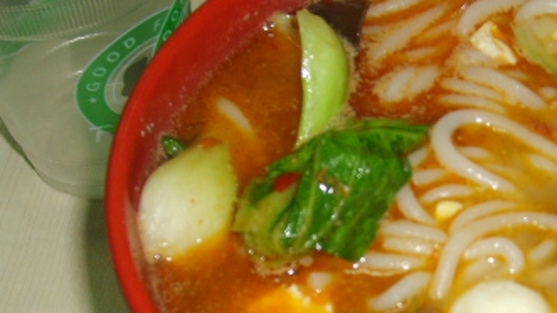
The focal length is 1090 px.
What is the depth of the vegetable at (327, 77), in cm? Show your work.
Opposite edges: (305, 9), (305, 142)
Real size ≈ 3.6 cm
Size in the image = 142 - 9 = 133 px
Depth = focal length × real size / size in the image = 1090 × 3.6 / 133 = 29.5 cm
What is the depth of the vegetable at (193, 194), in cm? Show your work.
Opposite edges: (187, 147), (187, 253)
Real size ≈ 2.6 cm
Size in the image = 253 - 147 = 106 px
Depth = focal length × real size / size in the image = 1090 × 2.6 / 106 = 26.7 cm
